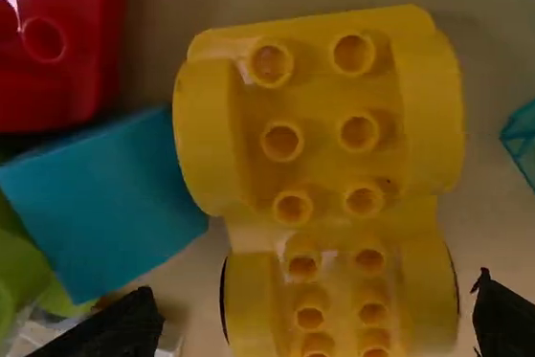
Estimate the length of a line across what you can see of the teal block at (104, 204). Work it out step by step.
Actual size ≈ 3.4 cm
Opposite edges: (79, 135), (132, 279)
Size in the image = √((132 − 79)² + (279 − 135)²) = 153 px
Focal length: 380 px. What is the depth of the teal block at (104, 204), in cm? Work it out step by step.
Depth = focal length × actual size / size in the image = 380 × 3.4 / 153 = 8.4 cm
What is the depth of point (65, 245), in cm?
7.7
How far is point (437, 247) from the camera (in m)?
0.093
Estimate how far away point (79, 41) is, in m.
0.077
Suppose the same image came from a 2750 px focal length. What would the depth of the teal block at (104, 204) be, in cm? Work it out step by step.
Depth = focal length × actual size / size in the image = 2750 × 3.4 / 153 = 61.1 cm
